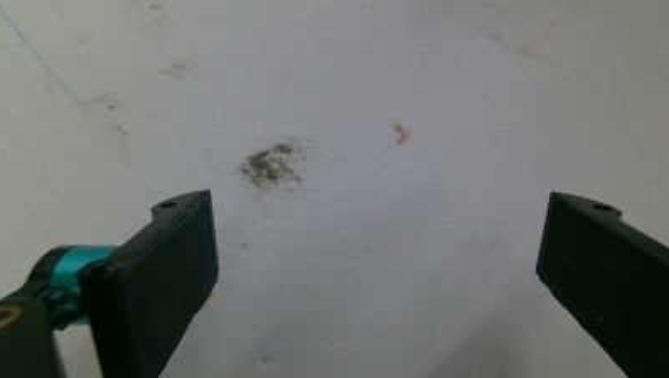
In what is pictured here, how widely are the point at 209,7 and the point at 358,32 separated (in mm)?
83

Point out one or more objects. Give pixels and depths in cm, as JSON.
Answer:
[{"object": "scuffed white mat", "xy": [363, 215], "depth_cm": 13.3}]

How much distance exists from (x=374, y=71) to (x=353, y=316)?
0.116 m

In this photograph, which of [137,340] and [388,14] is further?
[388,14]

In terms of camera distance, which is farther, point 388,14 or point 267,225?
point 388,14

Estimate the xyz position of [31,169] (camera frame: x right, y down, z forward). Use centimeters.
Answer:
(-11.5, -0.7, 13.9)

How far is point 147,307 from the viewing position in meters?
0.065

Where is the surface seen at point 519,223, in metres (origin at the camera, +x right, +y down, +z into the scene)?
(0.069, 0.013, 0.134)

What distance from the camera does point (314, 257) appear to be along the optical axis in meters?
0.124

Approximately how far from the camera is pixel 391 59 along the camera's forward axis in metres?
0.182

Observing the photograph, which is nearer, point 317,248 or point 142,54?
point 317,248

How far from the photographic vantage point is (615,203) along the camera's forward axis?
0.140 meters

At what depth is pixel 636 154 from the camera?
15.5cm

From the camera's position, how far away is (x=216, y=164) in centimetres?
14.3

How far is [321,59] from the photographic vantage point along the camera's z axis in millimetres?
180

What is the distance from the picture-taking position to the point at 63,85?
16.5cm

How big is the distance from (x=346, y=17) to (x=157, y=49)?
99mm

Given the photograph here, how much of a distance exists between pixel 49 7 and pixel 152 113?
0.106 m
